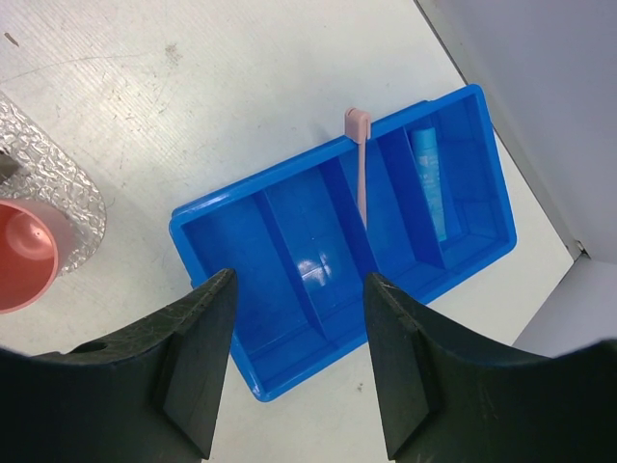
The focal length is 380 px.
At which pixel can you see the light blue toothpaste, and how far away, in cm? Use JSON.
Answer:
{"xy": [431, 184], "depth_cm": 46.1}

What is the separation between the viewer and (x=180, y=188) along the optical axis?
1.266 ft

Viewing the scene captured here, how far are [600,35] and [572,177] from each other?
22.8 centimetres

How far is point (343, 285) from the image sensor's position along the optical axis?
0.47 metres

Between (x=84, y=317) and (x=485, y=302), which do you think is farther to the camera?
(x=485, y=302)

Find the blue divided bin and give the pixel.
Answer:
[290, 242]

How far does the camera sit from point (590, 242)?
62.6 centimetres

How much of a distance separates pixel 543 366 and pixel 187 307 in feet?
0.27

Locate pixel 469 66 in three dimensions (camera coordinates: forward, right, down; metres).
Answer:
(0.499, 0.216, -0.218)

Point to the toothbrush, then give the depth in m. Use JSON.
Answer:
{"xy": [359, 174], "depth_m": 0.377}

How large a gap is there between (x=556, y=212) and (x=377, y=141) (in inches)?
14.22

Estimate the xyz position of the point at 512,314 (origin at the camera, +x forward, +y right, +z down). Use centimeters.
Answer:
(58.8, 32.2, 13.2)

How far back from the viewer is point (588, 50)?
39.6cm

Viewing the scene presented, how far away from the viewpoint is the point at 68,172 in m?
0.35

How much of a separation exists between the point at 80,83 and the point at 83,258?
16.2 cm

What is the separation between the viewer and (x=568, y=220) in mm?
617

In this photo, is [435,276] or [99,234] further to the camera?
[435,276]

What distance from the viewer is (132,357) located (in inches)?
2.42

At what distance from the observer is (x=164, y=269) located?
0.39 meters

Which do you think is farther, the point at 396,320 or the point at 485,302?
the point at 485,302
